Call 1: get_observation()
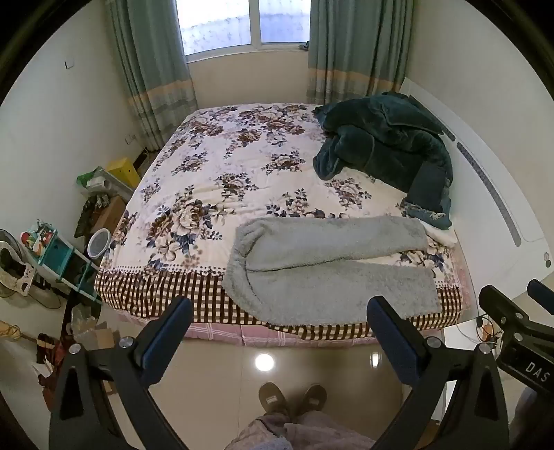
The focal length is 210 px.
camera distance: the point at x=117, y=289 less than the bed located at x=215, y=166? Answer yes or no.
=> Yes.
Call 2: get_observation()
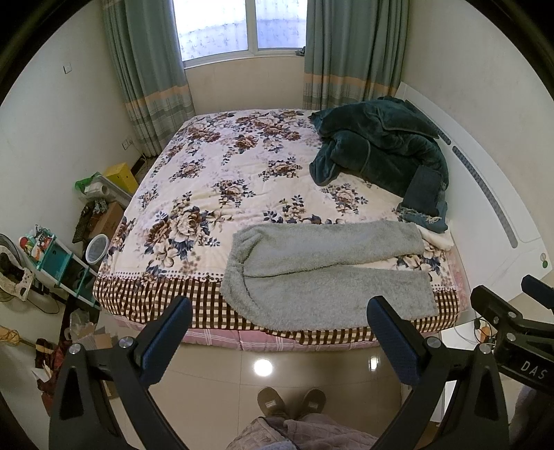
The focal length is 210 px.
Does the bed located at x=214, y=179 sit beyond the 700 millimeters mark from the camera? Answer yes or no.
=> Yes.
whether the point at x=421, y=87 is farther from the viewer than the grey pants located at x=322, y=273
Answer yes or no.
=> Yes.
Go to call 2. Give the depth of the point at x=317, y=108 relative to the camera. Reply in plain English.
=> Depth: 1702 millimeters.
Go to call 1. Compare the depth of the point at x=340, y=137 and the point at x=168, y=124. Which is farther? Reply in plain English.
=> Farther: the point at x=168, y=124
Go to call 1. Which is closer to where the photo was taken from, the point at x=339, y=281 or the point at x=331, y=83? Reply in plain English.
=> The nearer one is the point at x=339, y=281.
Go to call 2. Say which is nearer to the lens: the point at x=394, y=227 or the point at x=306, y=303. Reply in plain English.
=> The point at x=306, y=303 is nearer the lens.
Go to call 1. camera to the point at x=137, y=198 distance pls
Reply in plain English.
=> Maybe 1049 millimeters.
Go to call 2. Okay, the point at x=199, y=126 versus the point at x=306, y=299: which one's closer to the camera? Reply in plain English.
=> That would be the point at x=306, y=299.
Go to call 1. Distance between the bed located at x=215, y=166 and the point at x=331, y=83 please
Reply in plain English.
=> Roughly 1357 millimeters in a straight line.
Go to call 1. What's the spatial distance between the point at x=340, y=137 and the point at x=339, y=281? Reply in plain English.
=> Somewhere around 766 millimeters.
